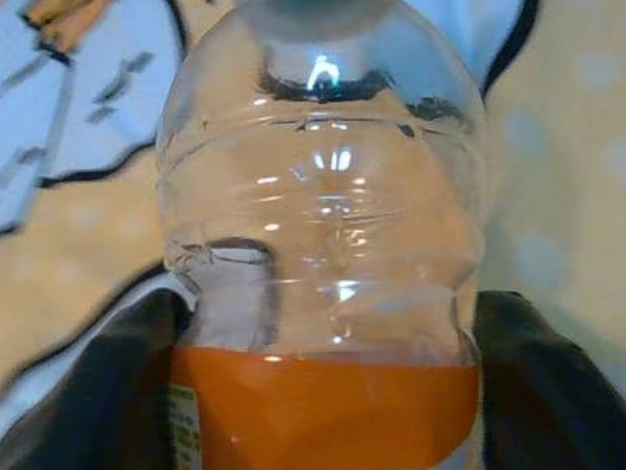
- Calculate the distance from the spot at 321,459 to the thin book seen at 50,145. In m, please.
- Not in view.
- What distance separates the bottle seen at 325,293 from the camera? In m, please.
- 0.078 m.
